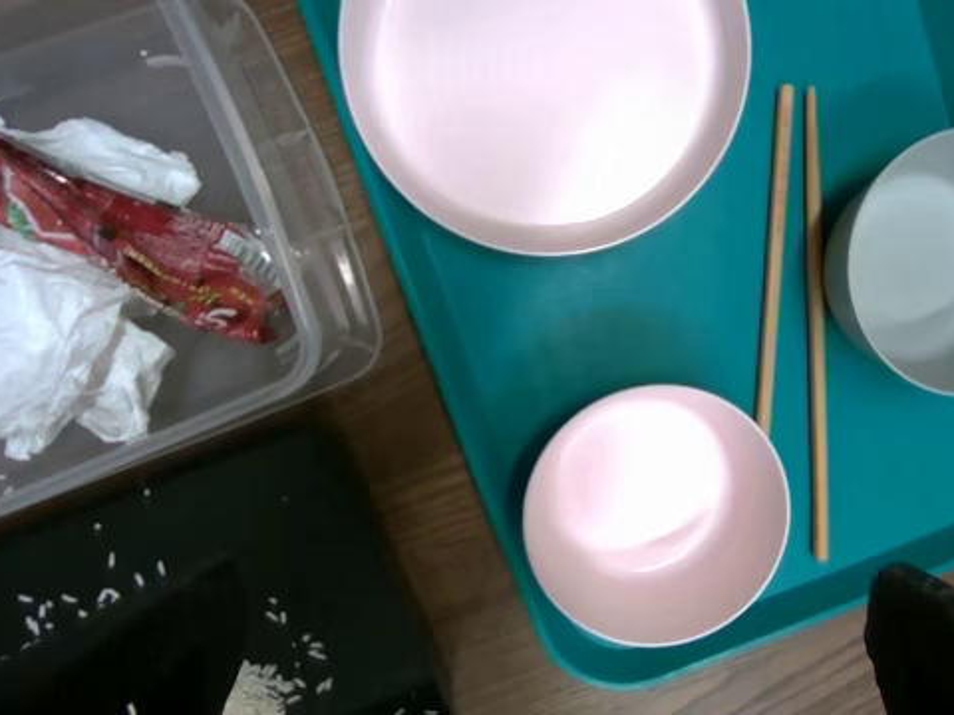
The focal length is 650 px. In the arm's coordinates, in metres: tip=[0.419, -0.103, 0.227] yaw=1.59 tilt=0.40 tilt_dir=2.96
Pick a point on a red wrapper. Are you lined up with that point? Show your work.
Red wrapper: pixel (191, 259)
Going straight down, the gripper lands at: (522, 396)
Offset right in the picture ≈ -0.144 m
Offset up in the picture ≈ 0.064 m
Picture right, in the arm's axes = (cos(yaw), sin(yaw)) = (cos(1.59), sin(1.59)) = (-0.019, 1.000)
Picture up, in the arm's axes = (-sin(yaw), cos(yaw)) = (-1.000, -0.019)
Move = offset right * picture right + offset up * picture up = -0.144 * (-0.019, 1.000) + 0.064 * (-1.000, -0.019) = (-0.061, -0.145) m
Target = tip + move = (0.419, -0.103) + (-0.061, -0.145) = (0.358, -0.248) m
Distance to move = sqrt((-0.061)^2 + (-0.145)^2) = 0.157 m
Lined up (within 0.02 m)? 0.157 >= 0.02, so no
